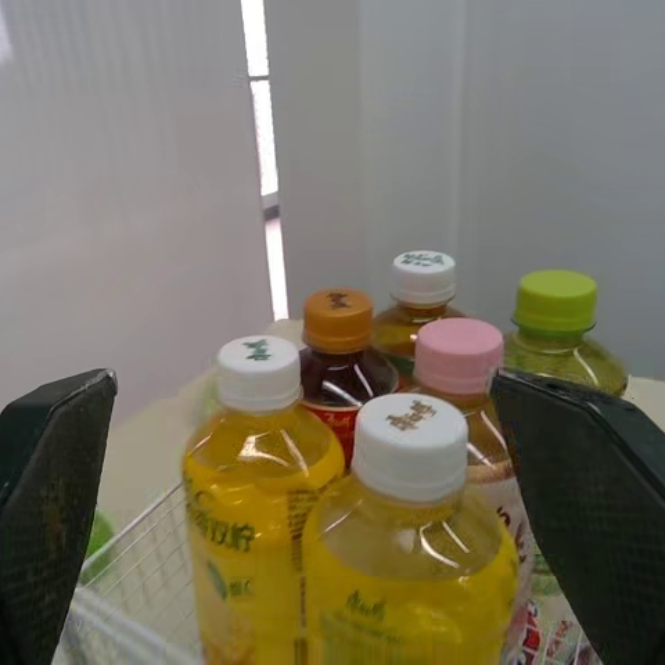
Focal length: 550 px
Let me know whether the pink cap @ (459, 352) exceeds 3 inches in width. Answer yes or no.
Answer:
No.
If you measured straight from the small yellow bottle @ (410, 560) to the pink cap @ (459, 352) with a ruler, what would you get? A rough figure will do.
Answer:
3 inches.
